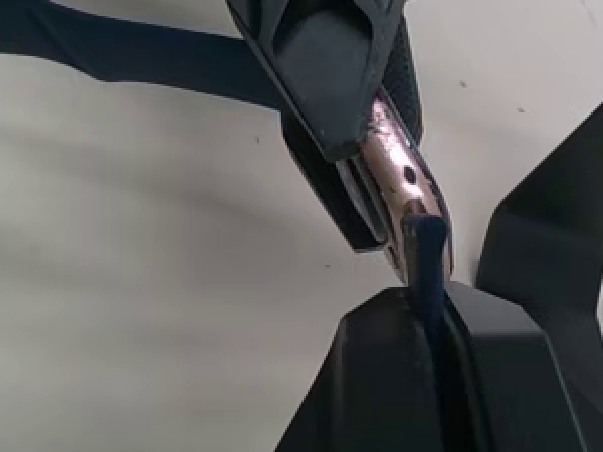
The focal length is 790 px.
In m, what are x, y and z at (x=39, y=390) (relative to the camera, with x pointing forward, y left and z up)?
(0.183, 0.060, -0.038)

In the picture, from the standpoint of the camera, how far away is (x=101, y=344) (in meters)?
0.197

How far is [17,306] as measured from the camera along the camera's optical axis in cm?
19.3

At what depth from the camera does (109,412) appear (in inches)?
7.36

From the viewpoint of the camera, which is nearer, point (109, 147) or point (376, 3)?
point (376, 3)

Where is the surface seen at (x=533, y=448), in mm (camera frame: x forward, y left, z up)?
(63, -19, -18)

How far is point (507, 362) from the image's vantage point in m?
0.071

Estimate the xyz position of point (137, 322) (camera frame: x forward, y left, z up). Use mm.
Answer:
(204, 42, -25)

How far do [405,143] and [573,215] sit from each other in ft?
0.609

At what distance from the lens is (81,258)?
8.23 inches

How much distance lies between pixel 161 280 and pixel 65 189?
0.037m

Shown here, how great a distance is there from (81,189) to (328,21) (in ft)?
0.425

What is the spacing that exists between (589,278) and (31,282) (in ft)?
0.641

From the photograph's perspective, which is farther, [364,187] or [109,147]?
[109,147]

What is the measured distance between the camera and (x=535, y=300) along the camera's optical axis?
0.901ft

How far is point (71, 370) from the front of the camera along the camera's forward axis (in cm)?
18.9

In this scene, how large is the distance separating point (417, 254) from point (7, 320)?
0.135 meters

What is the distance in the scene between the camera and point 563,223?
28.0 cm

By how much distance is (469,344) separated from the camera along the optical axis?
0.241 ft

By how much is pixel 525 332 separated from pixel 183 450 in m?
0.131
